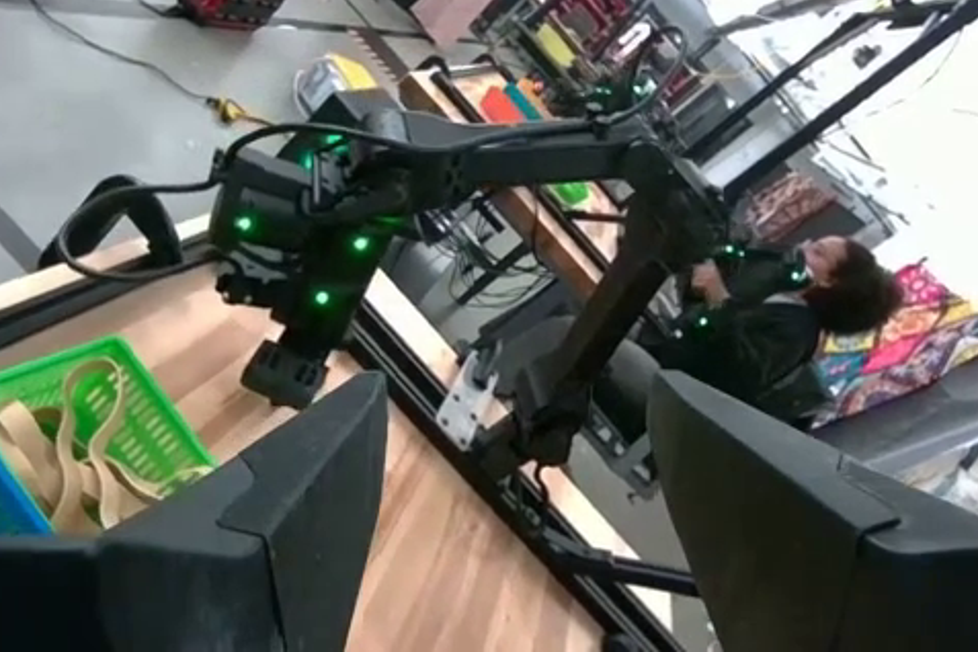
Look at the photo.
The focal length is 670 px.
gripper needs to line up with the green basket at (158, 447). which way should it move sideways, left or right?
Left.

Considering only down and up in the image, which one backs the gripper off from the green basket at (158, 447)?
Up.

